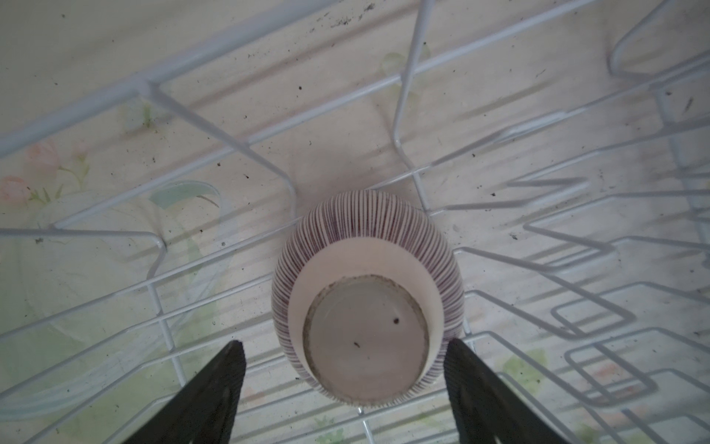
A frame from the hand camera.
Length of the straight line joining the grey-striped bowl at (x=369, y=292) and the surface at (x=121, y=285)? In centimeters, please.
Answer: They're about 21.2 centimeters apart.
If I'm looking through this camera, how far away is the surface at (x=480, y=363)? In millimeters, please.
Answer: About 79 millimeters.
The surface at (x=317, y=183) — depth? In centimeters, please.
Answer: Roughly 18.1 centimeters.
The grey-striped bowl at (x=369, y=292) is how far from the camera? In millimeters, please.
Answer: About 97 millimeters.
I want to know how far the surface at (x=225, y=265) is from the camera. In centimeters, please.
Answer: Approximately 18.9 centimeters.
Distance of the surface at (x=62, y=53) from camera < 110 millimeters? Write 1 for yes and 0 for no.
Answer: 0
